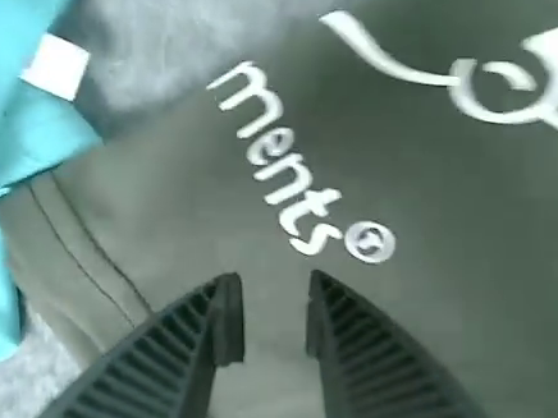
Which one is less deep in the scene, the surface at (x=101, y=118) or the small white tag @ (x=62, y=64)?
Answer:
the small white tag @ (x=62, y=64)
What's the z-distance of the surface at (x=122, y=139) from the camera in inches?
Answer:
6.7 in
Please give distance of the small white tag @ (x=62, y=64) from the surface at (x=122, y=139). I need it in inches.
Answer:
1.1 in
